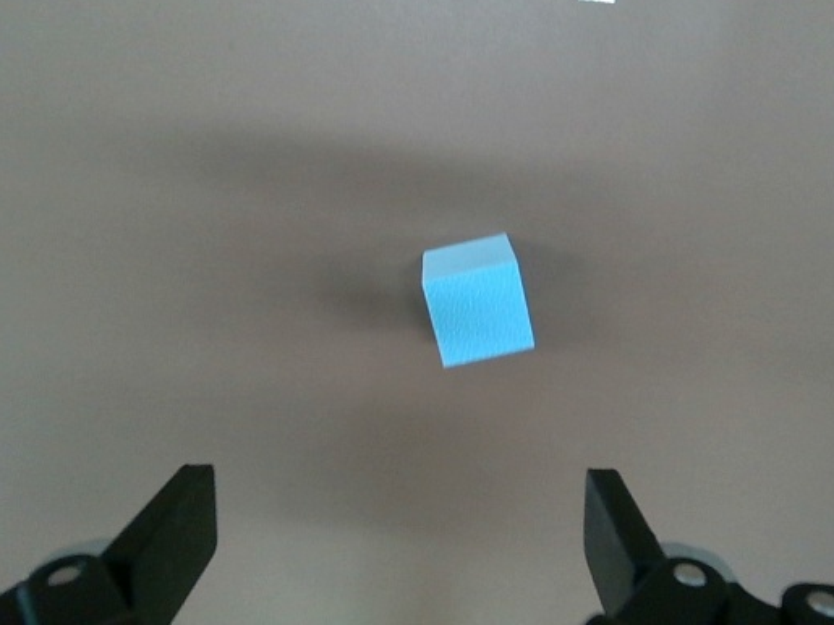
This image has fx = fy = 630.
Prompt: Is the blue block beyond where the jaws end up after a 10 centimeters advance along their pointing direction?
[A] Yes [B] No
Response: A

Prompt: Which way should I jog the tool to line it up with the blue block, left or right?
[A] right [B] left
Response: A

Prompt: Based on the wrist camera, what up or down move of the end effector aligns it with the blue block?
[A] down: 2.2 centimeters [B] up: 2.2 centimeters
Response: B

